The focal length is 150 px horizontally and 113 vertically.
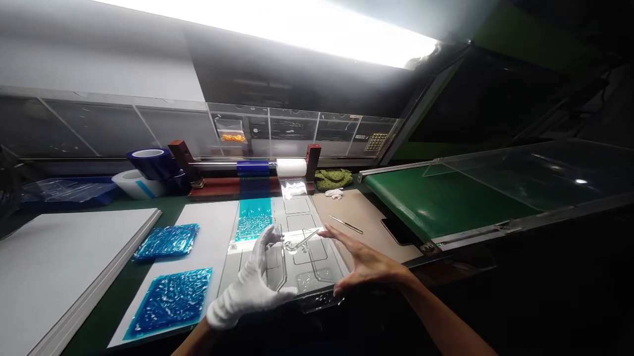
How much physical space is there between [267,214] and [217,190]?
281mm

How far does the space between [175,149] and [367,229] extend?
2.814ft

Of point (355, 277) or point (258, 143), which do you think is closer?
point (355, 277)

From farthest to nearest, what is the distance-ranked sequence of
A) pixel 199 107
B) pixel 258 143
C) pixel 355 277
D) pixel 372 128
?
pixel 372 128 → pixel 258 143 → pixel 199 107 → pixel 355 277

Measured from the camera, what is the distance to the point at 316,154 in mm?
695

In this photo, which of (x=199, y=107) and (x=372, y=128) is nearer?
(x=199, y=107)

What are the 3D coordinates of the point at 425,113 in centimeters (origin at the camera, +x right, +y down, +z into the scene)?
(67.0, -50.9, 92.1)

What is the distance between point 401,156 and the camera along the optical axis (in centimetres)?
121.6

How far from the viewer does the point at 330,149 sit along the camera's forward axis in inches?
33.59

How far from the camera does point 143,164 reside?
60.9cm

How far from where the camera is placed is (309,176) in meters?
0.754

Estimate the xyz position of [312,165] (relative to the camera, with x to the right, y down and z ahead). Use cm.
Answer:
(-1.1, -7.6, 73.8)

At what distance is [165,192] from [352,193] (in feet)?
3.026

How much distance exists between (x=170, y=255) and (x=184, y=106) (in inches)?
26.24

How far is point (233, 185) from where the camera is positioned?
75.6cm

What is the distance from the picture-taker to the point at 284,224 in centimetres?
64.8

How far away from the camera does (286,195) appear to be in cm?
68.3

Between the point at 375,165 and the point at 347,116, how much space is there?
0.472 m

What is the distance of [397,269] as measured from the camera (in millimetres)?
243

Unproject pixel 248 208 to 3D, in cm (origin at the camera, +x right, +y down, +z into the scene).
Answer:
(-28.9, 17.9, 67.7)

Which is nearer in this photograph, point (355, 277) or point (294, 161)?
point (355, 277)

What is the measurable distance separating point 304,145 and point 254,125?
293mm

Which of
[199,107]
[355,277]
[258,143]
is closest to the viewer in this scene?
[355,277]
